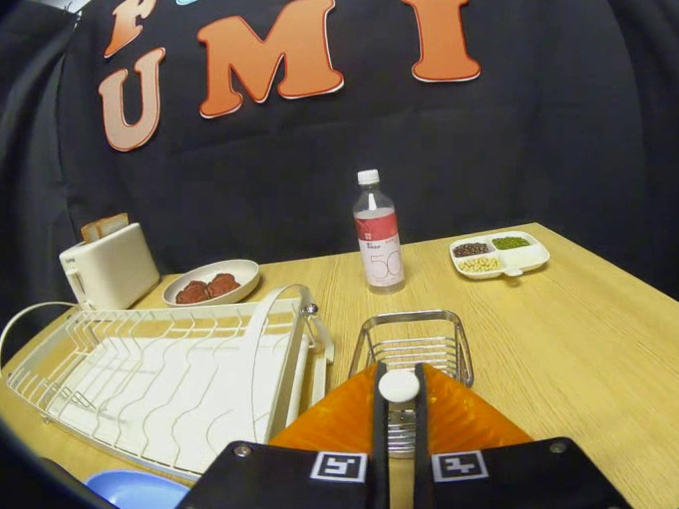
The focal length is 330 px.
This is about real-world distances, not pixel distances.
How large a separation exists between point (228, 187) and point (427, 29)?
586 millimetres

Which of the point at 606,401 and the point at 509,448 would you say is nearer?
the point at 509,448

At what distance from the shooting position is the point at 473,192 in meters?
0.645

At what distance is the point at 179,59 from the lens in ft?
1.901

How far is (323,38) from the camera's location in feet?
1.768

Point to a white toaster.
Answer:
(110, 266)

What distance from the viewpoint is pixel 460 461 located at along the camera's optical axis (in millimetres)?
65

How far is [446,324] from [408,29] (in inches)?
25.58

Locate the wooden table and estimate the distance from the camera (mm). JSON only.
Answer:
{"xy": [628, 360], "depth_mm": 198}

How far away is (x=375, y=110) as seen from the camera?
59.6cm

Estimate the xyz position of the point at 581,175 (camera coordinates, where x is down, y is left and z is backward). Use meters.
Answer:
(-0.209, -0.560, -0.590)

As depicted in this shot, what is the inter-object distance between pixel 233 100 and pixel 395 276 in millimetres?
546

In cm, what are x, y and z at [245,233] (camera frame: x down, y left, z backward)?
(-5.2, 21.7, -73.1)

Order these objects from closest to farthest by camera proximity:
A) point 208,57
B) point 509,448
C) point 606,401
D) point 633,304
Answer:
point 509,448
point 606,401
point 633,304
point 208,57

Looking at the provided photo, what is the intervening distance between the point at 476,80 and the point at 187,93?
64.8 cm

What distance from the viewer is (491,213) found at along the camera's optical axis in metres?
0.660

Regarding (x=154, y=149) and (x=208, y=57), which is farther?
(x=154, y=149)

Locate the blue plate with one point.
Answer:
[134,494]

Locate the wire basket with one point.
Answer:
(413,331)

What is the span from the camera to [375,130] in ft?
2.014

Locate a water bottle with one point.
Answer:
(377,233)

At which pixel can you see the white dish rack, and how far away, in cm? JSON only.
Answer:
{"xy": [169, 371], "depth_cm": 32.5}

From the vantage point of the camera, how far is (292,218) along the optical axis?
704 mm
